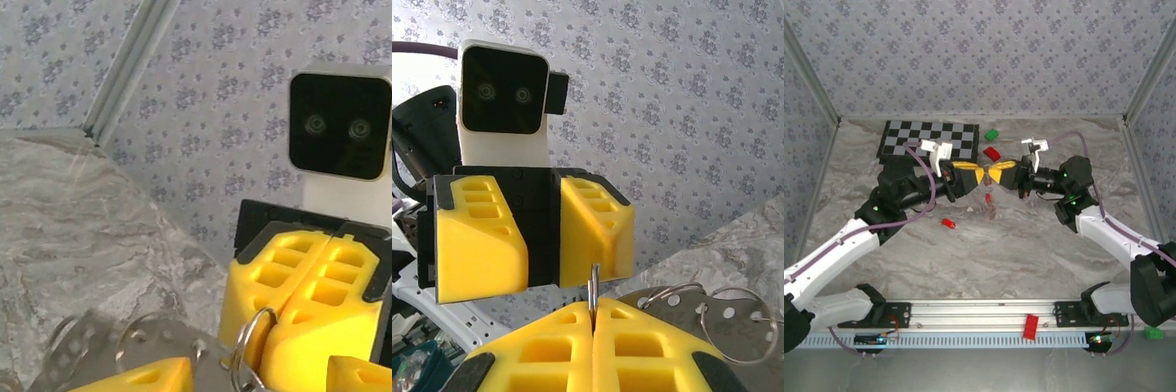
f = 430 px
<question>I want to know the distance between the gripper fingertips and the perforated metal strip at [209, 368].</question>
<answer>2.0 cm</answer>
